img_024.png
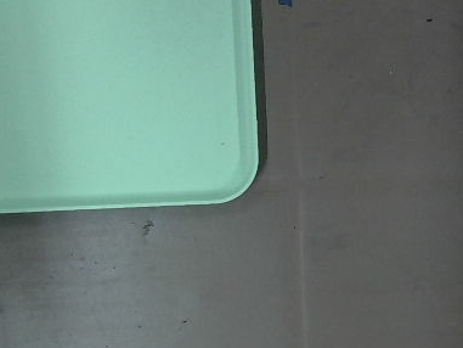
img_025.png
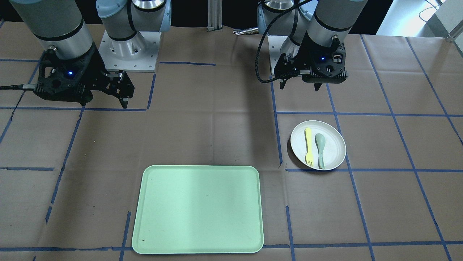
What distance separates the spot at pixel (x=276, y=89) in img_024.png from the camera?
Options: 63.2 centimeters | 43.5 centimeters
43.5 centimeters
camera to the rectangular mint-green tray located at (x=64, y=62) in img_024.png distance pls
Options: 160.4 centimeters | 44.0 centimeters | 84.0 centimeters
44.0 centimeters
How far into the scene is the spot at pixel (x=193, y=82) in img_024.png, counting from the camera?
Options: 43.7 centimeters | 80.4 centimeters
43.7 centimeters
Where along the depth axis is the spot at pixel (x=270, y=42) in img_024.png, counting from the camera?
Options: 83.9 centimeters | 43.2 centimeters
43.2 centimeters
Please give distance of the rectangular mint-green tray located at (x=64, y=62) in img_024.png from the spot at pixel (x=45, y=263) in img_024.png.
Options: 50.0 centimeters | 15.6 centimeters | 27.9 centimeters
15.6 centimeters
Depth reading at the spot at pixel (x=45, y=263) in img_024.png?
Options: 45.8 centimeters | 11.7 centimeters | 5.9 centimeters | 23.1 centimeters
45.8 centimeters
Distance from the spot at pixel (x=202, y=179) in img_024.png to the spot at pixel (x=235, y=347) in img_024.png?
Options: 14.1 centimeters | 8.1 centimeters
14.1 centimeters
